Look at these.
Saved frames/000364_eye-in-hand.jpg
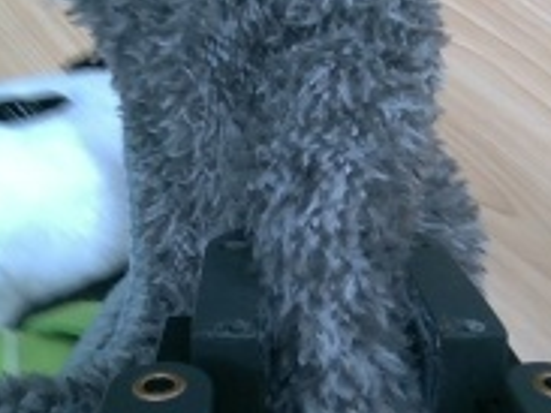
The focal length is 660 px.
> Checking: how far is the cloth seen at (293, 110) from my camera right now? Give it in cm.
Approx. 10.6cm.
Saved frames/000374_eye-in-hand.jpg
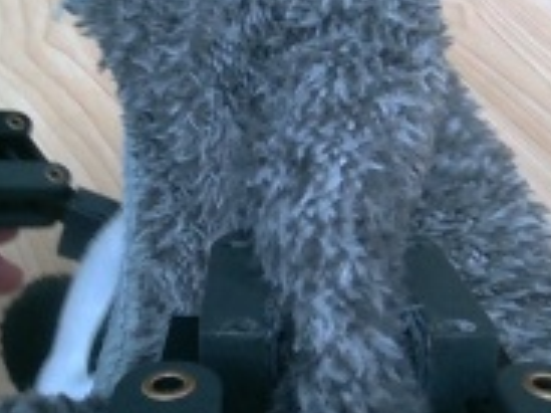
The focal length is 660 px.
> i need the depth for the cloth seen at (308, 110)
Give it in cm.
Approx. 10.1cm.
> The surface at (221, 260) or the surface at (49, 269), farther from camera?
The surface at (49, 269).
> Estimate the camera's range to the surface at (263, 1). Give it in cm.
Approx. 11.8cm.
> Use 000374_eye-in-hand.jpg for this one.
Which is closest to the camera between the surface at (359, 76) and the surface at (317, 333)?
The surface at (317, 333).
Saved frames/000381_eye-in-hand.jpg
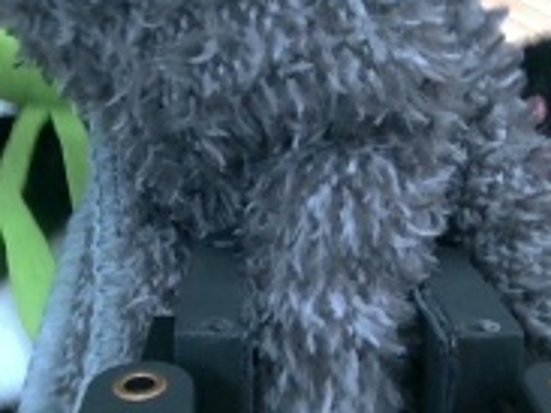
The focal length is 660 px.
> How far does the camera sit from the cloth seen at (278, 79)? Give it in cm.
Approx. 8.2cm.
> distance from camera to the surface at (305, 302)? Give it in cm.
Approx. 8.0cm.
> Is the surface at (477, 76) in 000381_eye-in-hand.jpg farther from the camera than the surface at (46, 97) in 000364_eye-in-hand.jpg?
No.
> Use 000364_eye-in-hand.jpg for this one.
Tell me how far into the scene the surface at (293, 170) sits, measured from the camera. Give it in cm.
Approx. 9.7cm.
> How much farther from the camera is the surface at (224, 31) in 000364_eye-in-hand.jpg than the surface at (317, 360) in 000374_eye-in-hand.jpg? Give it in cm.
4.4cm.
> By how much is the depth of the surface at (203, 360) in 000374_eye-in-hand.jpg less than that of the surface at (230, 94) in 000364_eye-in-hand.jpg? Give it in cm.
4.3cm.
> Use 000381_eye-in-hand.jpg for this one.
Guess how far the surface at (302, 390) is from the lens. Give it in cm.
Approx. 7.8cm.
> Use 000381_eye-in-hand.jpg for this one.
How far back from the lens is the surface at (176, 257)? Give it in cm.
Approx. 9.0cm.
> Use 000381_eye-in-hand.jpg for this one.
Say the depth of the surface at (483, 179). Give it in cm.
Approx. 9.0cm.
